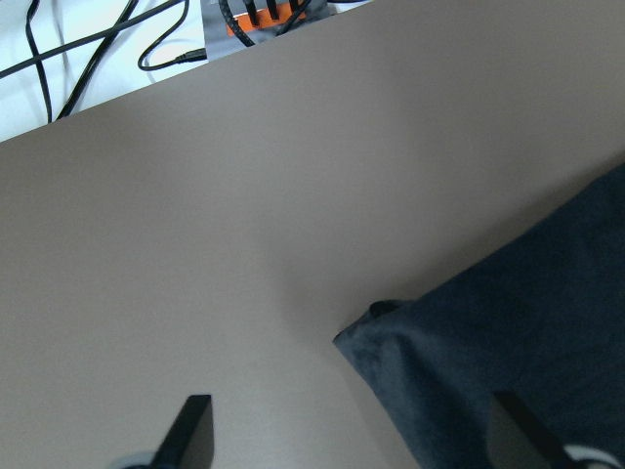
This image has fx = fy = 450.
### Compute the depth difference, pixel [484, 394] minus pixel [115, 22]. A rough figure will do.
That's about -131 millimeters.

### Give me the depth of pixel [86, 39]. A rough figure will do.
That's 344 millimeters.

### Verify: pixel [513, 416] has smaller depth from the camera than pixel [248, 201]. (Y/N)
Y.

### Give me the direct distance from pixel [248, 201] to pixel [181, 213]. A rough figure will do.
I get 42 millimeters.

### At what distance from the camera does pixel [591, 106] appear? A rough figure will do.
About 263 millimeters.

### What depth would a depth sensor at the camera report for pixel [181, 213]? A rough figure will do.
Close to 276 millimeters.

